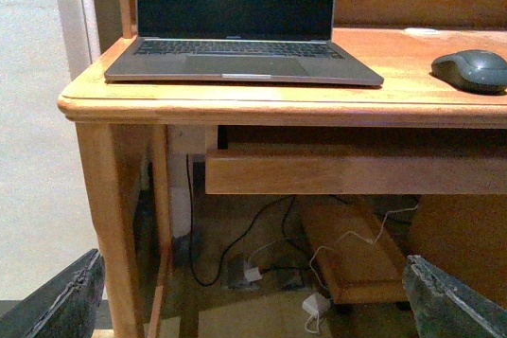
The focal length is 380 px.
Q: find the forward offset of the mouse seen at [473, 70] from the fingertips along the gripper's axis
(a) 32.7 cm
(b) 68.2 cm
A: a
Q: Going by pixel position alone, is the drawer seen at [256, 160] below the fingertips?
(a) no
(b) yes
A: a
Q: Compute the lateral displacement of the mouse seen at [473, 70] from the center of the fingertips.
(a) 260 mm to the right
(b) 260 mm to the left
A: a
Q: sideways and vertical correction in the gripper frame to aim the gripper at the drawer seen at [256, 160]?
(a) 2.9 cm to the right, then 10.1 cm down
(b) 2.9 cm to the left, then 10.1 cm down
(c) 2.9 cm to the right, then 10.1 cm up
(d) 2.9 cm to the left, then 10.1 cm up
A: a
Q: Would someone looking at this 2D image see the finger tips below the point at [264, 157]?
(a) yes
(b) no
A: a
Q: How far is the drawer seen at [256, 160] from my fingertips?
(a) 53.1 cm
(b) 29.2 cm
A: b
